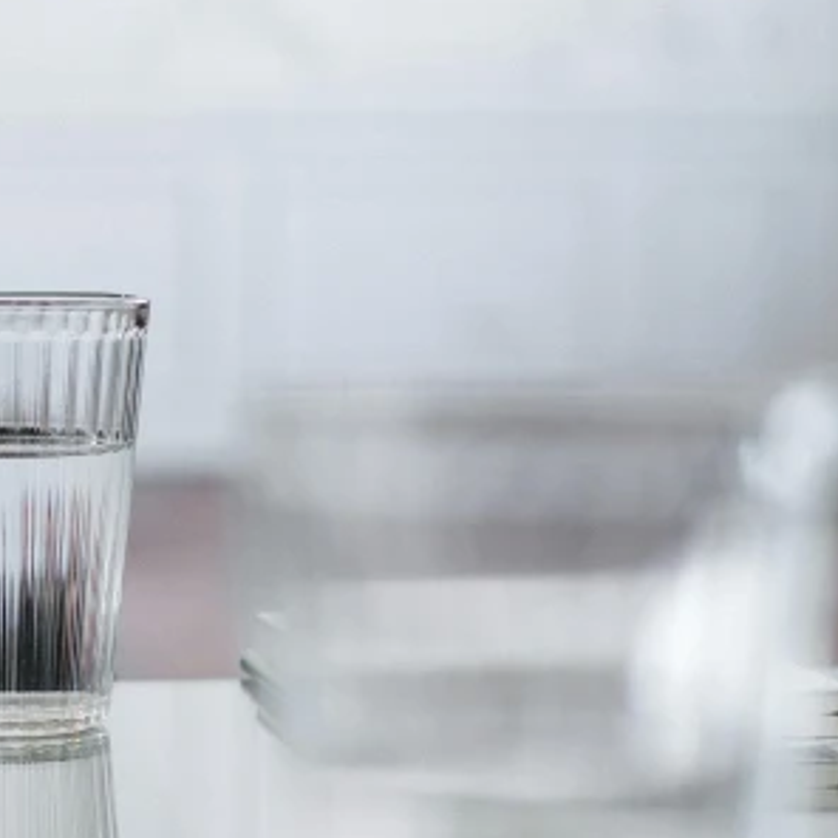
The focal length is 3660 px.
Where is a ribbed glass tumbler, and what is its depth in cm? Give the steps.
Position in the image: (4, 499)
Opposite edges: (4, 737), (9, 295)
Span in the image = √((9 − 4)² + (737 − 295)²) = 442 px
Physical span ≈ 12.3 cm
Distance = focal length × physical span / span in the image = 3660 × 12.3 / 442 = 101.9 cm
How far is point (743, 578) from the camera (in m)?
0.746
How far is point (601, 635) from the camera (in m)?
0.751
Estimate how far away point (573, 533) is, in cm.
73.5
